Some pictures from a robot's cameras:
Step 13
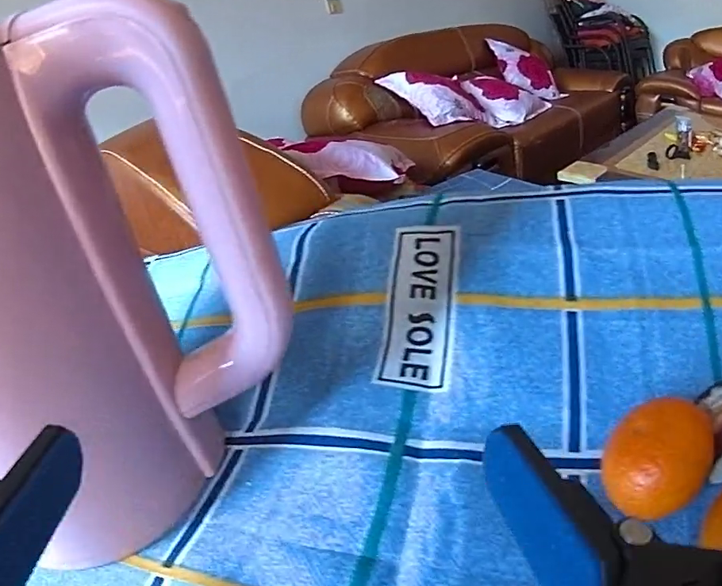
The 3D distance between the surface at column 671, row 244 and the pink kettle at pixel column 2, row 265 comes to 30.5 cm.
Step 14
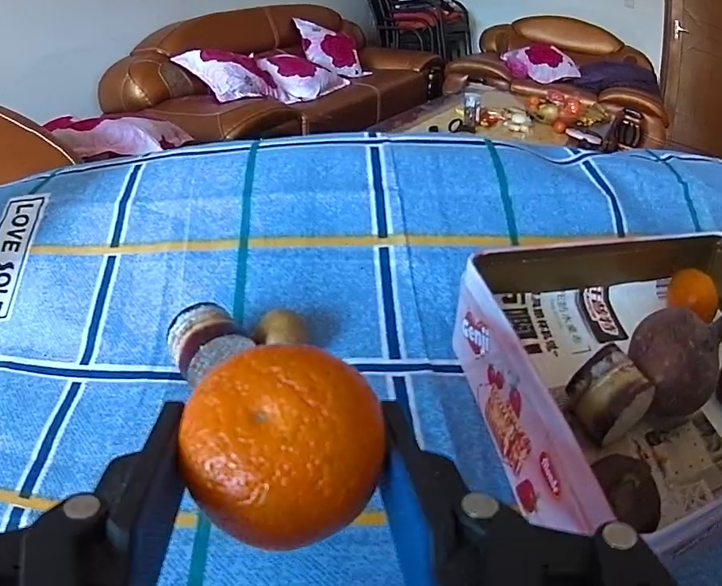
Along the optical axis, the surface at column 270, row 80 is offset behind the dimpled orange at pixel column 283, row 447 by 204.3 cm.
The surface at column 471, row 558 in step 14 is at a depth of 7.1 cm.
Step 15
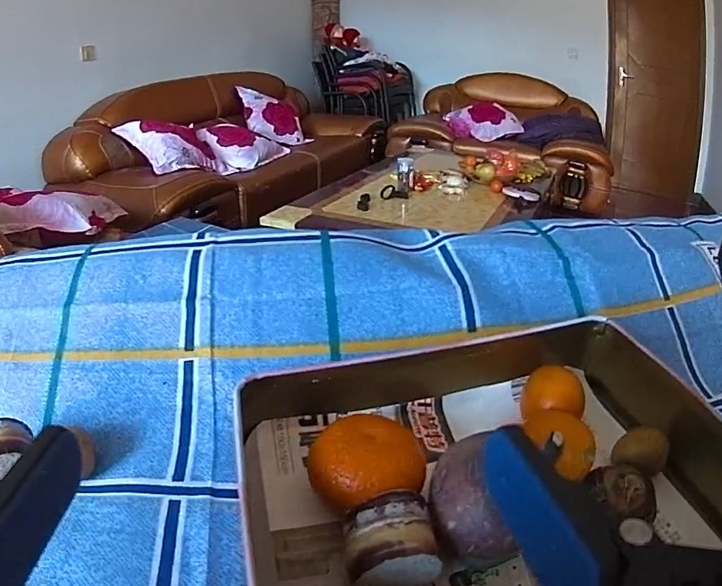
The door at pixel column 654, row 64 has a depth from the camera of 316.9 cm.
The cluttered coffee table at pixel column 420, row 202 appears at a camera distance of 162.1 cm.
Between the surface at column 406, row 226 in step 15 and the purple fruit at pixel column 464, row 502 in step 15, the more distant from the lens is the surface at column 406, row 226 in step 15.
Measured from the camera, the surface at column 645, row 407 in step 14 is 17.3 cm away.
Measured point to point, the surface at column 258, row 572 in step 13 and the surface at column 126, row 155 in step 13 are 101.5 cm apart.
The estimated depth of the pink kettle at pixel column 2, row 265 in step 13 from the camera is 12.1 cm.
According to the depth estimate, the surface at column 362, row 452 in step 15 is 17.7 cm from the camera.
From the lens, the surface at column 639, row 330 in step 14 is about 19.5 cm away.
